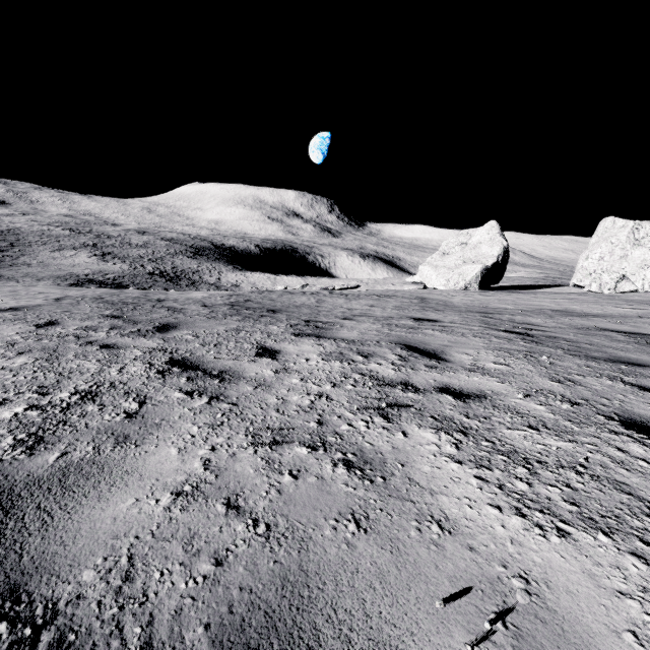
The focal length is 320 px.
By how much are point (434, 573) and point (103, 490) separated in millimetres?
1534

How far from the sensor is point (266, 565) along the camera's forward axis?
48.3 inches

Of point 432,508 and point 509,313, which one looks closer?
point 432,508

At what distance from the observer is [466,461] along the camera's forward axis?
1.92 m

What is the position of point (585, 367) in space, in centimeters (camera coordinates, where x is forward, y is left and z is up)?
(368, -295, -48)

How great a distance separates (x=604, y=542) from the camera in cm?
137

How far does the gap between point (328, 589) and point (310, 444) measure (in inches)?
37.7

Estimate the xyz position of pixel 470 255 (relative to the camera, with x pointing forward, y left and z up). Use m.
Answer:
(26.31, -11.80, 5.63)

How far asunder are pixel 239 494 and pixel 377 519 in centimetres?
67

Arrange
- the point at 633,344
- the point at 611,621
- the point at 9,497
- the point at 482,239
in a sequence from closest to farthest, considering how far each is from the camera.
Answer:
the point at 611,621
the point at 9,497
the point at 633,344
the point at 482,239

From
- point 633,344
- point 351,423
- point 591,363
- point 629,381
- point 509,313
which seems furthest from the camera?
point 509,313

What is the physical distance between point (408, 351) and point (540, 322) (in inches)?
234

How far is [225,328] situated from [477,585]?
5.15 metres

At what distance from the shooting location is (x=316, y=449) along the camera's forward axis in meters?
2.03

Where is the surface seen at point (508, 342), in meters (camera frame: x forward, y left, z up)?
(4.87, -2.75, -0.27)

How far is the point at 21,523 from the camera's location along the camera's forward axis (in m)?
1.35

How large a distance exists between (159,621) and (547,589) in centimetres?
134

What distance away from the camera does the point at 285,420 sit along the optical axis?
93.7 inches

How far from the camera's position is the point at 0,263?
46750 mm

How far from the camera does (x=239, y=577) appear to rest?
117cm

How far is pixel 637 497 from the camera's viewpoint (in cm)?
163

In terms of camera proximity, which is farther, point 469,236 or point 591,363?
point 469,236

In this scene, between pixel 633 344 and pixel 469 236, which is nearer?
pixel 633 344
